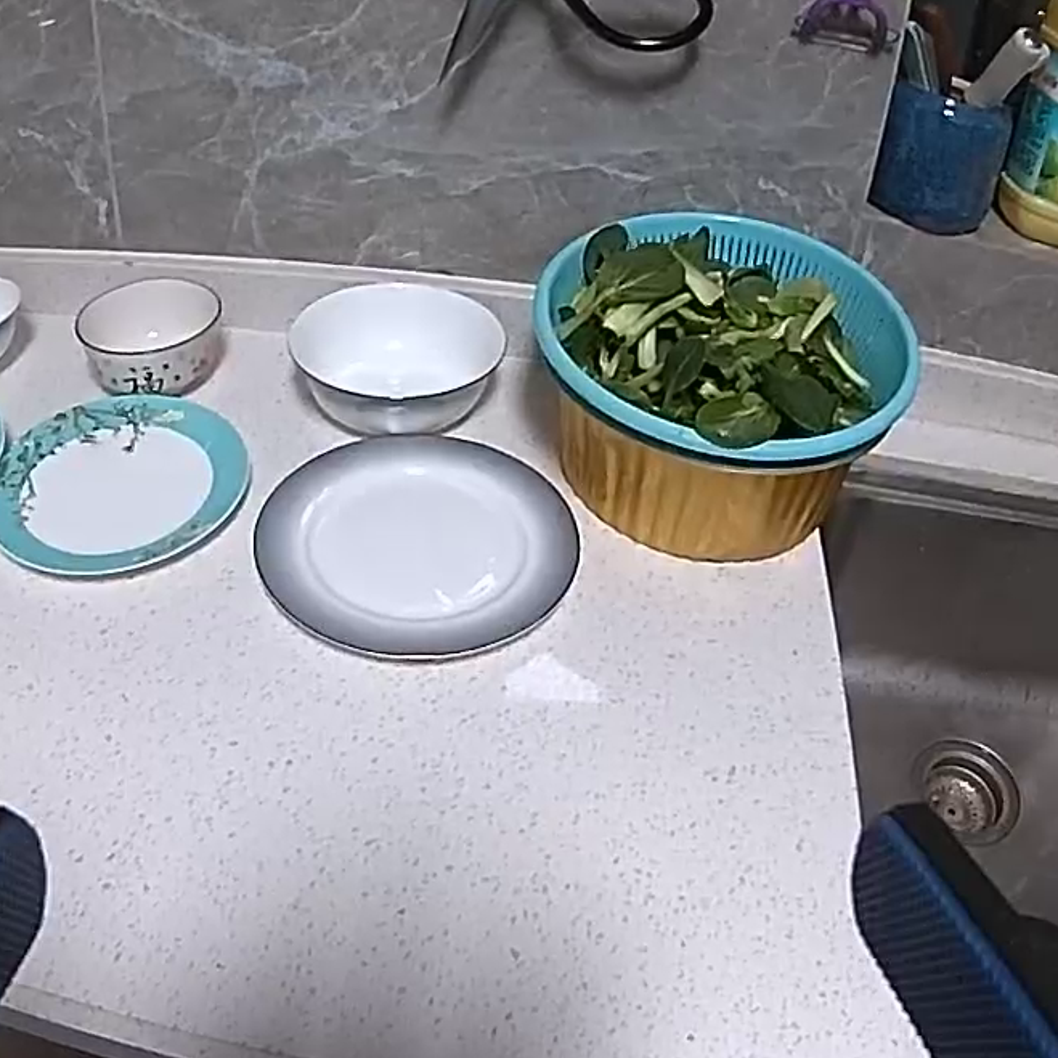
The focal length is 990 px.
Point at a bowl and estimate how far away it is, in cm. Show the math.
Pixel: (392, 355)
Edge pixels: (292, 358), (501, 358)
Size in pixels = 501 - 292 = 209 px
True size ~ 16.0 cm
Distance from the camera = focal length * true size / size in pixels = 990 * 16.0 / 209 = 75.8 cm
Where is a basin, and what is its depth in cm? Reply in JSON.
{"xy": [1017, 638], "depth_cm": 82.2}
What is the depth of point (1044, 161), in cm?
65.8
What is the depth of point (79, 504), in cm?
66.3
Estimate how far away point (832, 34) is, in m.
0.614
